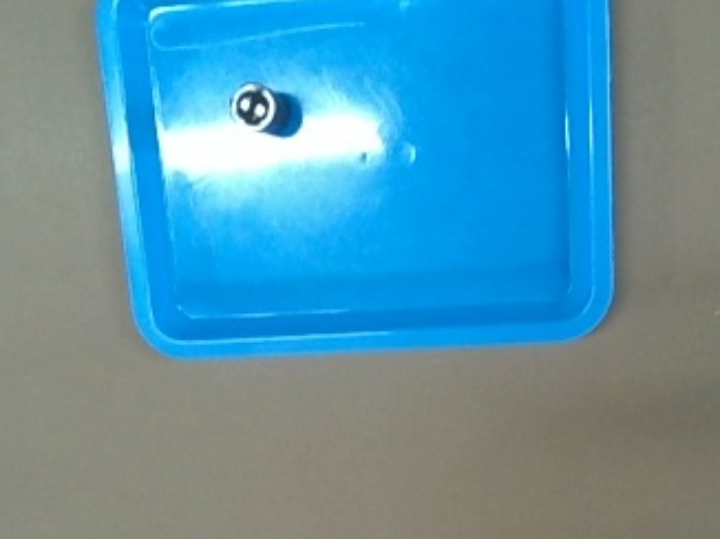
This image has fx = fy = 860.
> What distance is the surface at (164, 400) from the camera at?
64.7 centimeters
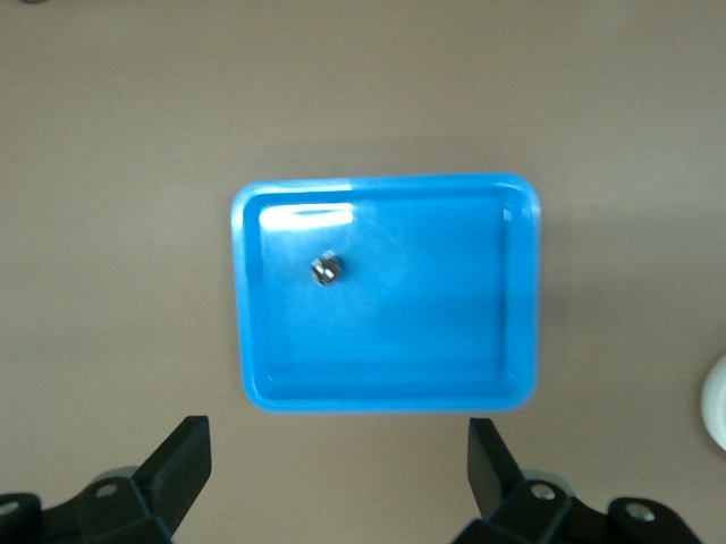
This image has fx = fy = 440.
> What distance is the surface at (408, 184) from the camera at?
47.2 centimeters
